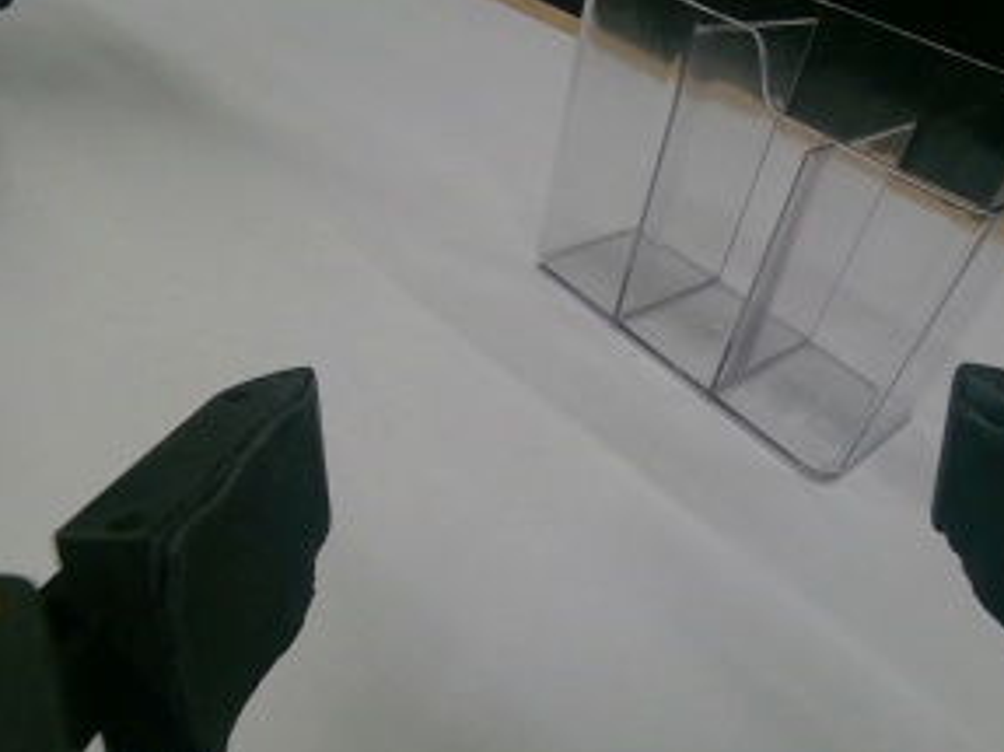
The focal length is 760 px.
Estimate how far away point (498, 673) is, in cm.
15.2
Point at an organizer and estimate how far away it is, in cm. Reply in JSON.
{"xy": [809, 169], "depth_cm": 17.9}
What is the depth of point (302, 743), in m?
0.134
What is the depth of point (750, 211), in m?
0.198
